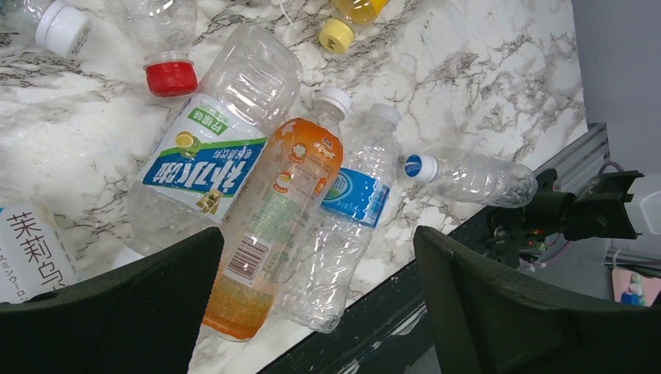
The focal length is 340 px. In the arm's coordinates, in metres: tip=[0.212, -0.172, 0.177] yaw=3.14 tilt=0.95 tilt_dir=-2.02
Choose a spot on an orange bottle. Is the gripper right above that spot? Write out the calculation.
Orange bottle: at (273, 226)
Where the gripper would land: (234, 208)
Offset right in the picture ≈ 0.025 m
Offset up in the picture ≈ -0.014 m
Picture right, in the arm's axes = (cos(yaw), sin(yaw)) = (cos(3.14), sin(3.14)) = (-1.000, 0.002)
Picture up, in the arm's axes = (-sin(yaw), cos(yaw)) = (-0.002, -1.000)
Move = offset right × picture right + offset up × picture up = 0.025 × (-1.000, 0.002) + (-0.014) × (-0.002, -1.000) = (-0.025, 0.014) m
Target = tip + move = (0.212, -0.172) + (-0.025, 0.014) = (0.187, -0.158) m
Length of the move = √((-0.025)² + 0.014²) = 0.029 m
Lined up (within 0.02 m)? 0.029 ≥ 0.02, so no
